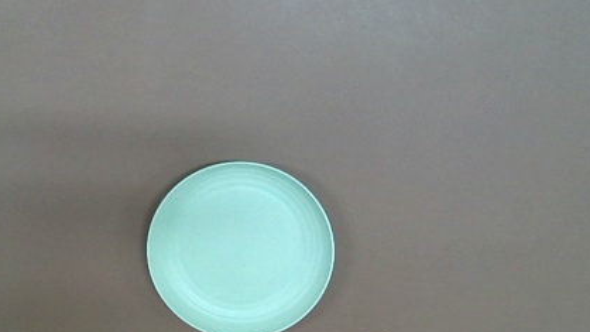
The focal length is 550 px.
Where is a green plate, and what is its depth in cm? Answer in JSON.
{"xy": [242, 239], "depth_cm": 66.2}
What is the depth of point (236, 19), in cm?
61.9
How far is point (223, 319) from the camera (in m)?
0.677
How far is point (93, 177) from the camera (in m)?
0.661
